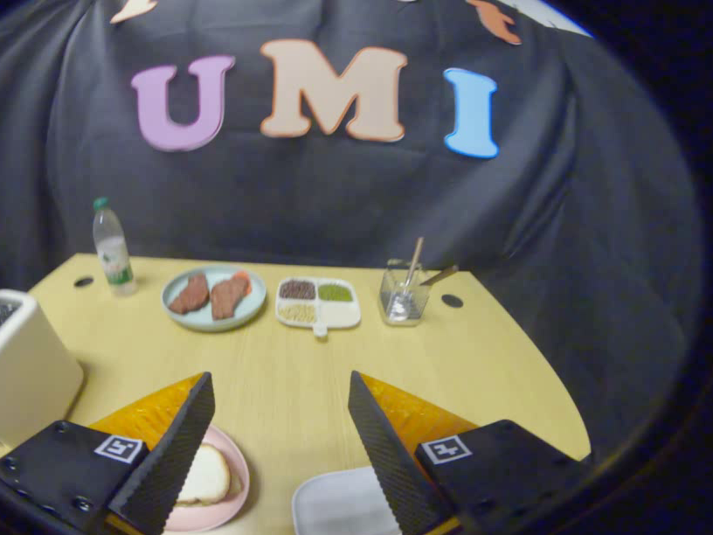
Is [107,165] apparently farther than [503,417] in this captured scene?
Yes

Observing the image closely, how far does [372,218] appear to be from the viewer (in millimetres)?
748

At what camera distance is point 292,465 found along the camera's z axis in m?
0.24

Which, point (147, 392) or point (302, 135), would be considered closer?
point (147, 392)

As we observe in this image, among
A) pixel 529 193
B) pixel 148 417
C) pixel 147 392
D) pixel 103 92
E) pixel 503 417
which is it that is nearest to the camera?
pixel 148 417

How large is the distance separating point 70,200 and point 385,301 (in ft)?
3.20

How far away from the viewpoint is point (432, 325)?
56.3 centimetres

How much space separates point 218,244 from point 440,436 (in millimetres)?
761

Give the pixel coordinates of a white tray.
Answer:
(339,509)

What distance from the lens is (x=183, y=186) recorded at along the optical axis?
61.4 cm

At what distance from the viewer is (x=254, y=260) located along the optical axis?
2.471 ft

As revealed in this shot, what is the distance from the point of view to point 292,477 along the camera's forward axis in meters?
0.22

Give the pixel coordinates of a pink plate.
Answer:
(231, 503)

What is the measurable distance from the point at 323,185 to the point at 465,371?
1.857 ft

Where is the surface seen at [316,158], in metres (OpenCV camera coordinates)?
(-0.086, -0.304, 0.649)

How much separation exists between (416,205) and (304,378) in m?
0.57

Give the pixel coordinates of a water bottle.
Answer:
(112,249)

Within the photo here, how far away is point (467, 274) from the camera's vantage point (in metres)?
0.85

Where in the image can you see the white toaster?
(5, 369)

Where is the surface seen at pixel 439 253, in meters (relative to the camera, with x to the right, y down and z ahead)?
(0.248, -0.048, 0.822)

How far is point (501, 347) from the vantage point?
0.52 metres

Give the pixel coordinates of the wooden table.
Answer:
(287, 380)
